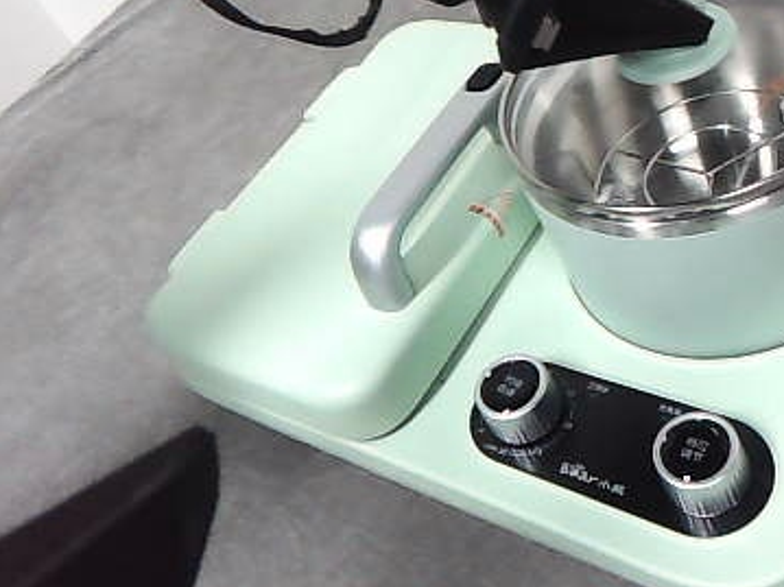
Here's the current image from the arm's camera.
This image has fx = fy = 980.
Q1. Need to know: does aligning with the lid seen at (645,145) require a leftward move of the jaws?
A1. No

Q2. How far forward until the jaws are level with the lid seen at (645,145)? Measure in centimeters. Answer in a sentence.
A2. Ignoring sideways offset, the lid seen at (645,145) is ahead of the fingertips along the tool axis by 27.8 cm.

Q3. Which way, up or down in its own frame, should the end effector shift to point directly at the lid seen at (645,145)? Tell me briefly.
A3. It's down in the gripper's frame.

